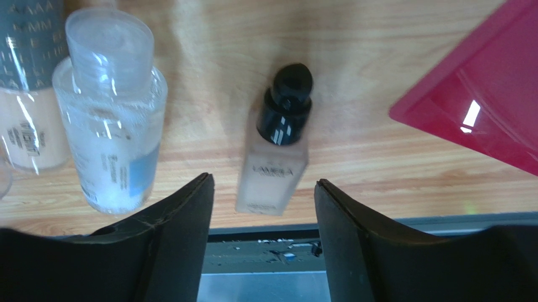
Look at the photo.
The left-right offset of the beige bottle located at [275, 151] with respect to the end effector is 0.6 centimeters right.
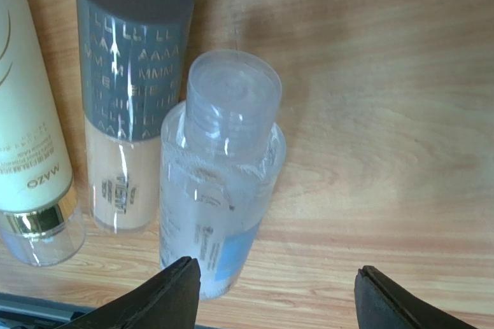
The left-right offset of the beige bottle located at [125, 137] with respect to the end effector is 5.1 centimeters left.
